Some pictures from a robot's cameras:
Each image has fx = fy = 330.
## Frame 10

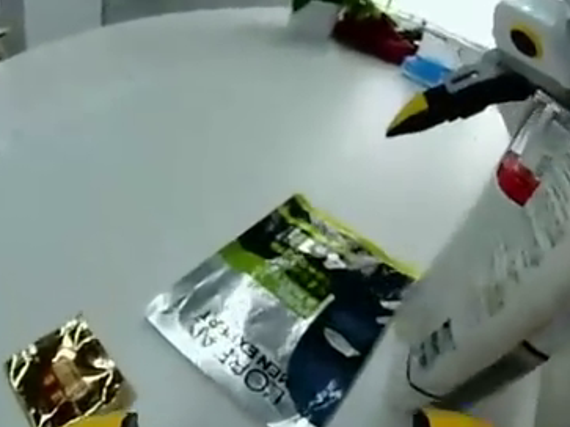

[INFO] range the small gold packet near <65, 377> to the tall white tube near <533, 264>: 8.4 in
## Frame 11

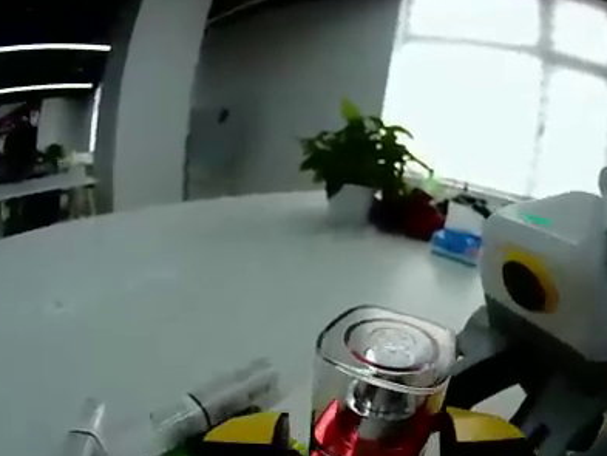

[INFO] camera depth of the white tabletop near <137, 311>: 15.6 in
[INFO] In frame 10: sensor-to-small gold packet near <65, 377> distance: 5.2 in
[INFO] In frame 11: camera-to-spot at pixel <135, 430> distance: 8.1 in
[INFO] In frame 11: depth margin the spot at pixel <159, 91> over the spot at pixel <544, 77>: 28.6 in
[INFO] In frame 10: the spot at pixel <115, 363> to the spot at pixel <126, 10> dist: 128.6 in
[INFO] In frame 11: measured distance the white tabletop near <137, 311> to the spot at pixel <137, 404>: 7.1 in
